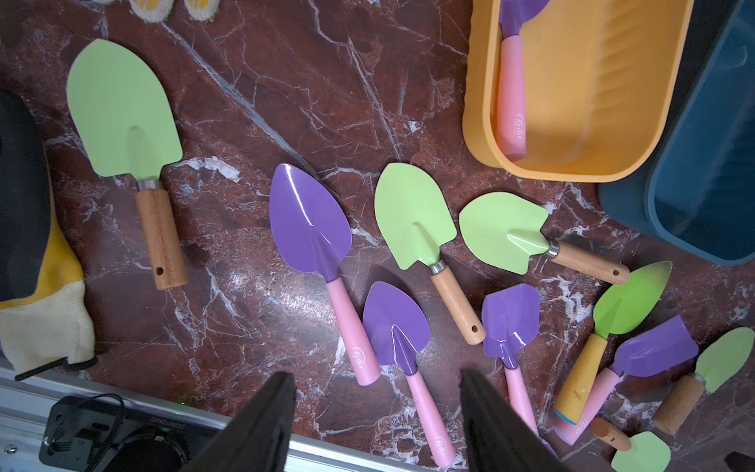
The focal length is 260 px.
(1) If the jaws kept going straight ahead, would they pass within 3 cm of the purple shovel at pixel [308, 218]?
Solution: no
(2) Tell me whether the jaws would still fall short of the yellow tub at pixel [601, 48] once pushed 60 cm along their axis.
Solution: no
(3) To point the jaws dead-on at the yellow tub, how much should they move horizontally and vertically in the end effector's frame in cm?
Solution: 22.4 cm right and 12.4 cm up, roughly.
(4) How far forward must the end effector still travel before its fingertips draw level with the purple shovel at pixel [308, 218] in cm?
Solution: Close to 17.0 cm.
